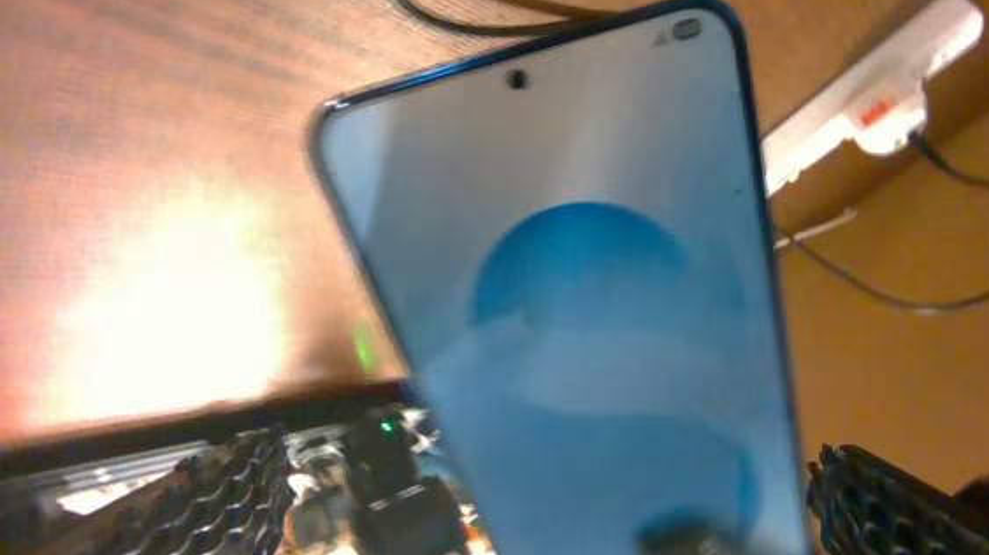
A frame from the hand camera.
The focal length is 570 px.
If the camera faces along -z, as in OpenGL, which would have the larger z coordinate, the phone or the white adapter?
The phone.

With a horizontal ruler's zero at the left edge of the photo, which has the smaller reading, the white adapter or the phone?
The phone.

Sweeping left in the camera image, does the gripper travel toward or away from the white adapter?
Away from.

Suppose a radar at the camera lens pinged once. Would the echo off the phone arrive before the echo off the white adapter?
Yes.

